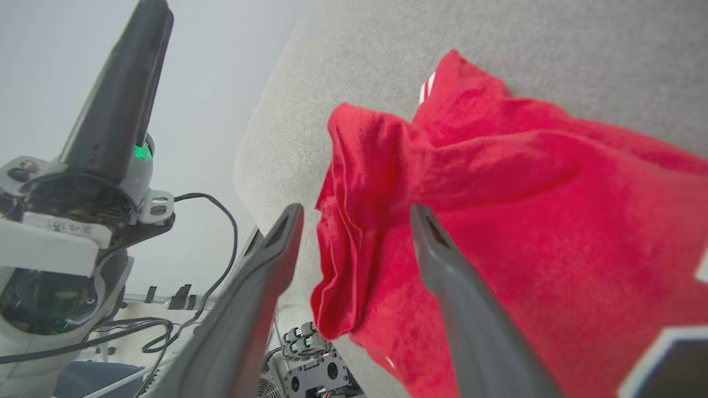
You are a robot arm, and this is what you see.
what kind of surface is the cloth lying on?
it's lying on a plain grey surface that looks like fabric.
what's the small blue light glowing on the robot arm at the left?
the small light glowing on the arm at the left is green, not blue.
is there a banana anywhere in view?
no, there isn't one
Is the camera closer to pixel (286, 247) than to pixel (573, 53)? (yes/no)
Yes
Less than 9 cm between the lens and pixel (545, 88)? (yes/no)
No
